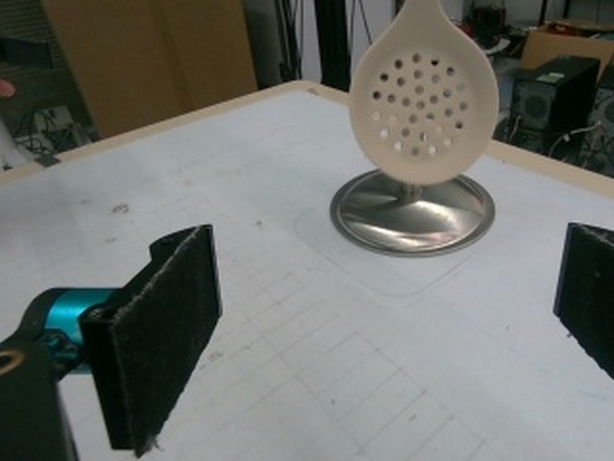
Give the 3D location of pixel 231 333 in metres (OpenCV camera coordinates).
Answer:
(-0.049, 0.068, 0.280)

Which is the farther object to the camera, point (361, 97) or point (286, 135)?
point (286, 135)

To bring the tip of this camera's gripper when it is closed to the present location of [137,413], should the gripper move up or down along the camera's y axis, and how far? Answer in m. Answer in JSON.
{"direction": "down", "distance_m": 0.021}

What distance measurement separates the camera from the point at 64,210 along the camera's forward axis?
0.46 metres

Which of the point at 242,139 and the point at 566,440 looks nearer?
the point at 566,440

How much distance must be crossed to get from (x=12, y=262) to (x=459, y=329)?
381 mm

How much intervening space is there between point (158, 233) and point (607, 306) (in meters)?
0.37

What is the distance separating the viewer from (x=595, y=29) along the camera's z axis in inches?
86.71

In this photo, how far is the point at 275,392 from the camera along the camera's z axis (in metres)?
0.24

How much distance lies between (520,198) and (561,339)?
161mm

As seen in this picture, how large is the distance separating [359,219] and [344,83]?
49.50 inches

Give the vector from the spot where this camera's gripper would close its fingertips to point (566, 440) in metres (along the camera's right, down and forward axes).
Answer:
(0.107, 0.093, 0.078)

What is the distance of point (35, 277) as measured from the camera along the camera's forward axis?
0.36m

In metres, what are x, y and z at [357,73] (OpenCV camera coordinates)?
(0.038, -0.117, 0.309)

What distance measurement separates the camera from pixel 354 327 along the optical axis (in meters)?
0.27

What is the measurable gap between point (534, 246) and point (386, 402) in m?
0.18

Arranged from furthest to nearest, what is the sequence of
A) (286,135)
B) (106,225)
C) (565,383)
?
(286,135), (106,225), (565,383)

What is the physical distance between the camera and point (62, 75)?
2.33m

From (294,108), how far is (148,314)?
58.8 centimetres

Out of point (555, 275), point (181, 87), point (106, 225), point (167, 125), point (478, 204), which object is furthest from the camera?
point (181, 87)

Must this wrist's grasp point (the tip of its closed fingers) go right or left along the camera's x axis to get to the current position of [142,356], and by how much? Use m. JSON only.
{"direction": "left", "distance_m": 0.045}

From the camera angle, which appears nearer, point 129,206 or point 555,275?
point 555,275

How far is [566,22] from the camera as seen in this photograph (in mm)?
2441

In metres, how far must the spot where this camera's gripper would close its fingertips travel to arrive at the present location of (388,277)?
0.20

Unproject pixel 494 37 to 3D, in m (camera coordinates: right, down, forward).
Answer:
(1.318, -1.360, 2.818)

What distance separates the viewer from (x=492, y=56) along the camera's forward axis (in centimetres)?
276.3

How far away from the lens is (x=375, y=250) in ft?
1.07
